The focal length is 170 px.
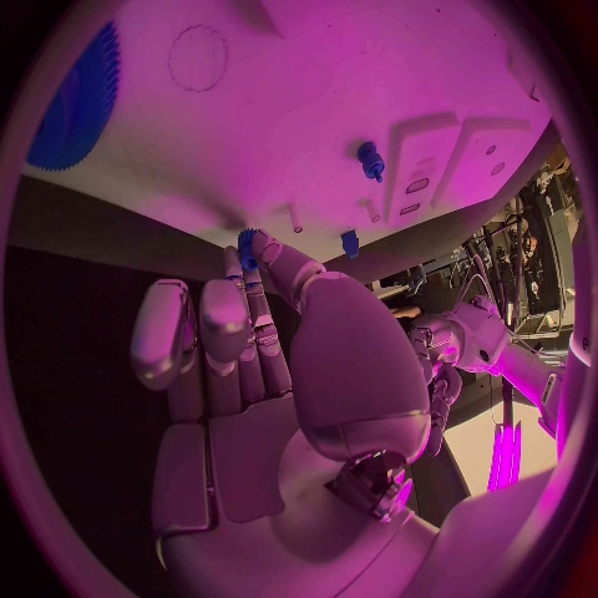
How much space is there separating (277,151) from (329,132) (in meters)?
0.031

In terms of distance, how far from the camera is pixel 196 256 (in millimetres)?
152

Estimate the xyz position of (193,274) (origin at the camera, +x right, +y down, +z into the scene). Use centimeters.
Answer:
(-12.5, -2.4, 18.3)

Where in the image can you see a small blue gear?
(248, 241)

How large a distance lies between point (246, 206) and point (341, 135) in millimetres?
75

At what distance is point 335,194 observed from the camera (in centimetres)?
12.5

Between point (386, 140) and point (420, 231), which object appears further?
point (420, 231)

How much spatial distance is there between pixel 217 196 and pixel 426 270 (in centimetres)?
152.9

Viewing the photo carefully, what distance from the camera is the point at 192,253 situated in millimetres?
146

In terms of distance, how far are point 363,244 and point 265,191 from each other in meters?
0.178

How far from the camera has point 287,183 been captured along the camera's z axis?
104mm

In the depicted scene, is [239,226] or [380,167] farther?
[239,226]

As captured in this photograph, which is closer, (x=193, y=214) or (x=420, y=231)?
(x=193, y=214)

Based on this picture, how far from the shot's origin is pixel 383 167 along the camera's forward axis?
3.41 inches

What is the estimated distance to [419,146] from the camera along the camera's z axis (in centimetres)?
7.5

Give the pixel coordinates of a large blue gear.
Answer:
[72, 101]

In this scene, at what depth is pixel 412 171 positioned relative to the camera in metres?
0.097

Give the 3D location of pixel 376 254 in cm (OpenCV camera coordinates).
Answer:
(16.0, -6.9, 30.1)

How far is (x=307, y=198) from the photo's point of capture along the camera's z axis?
0.402ft
